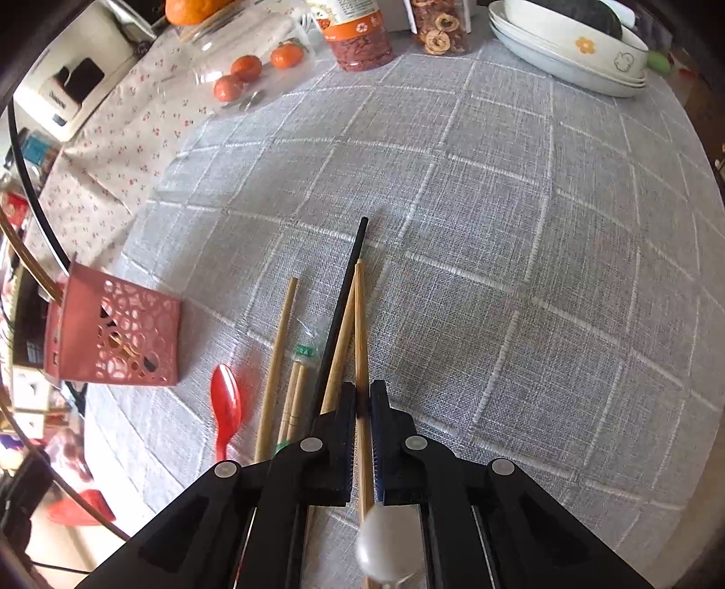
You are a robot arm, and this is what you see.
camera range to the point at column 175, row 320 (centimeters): 17.6
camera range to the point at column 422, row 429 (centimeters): 12.3
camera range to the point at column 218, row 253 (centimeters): 17.9
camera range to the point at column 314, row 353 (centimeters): 14.4
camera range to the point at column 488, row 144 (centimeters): 13.9
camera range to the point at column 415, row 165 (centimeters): 14.9
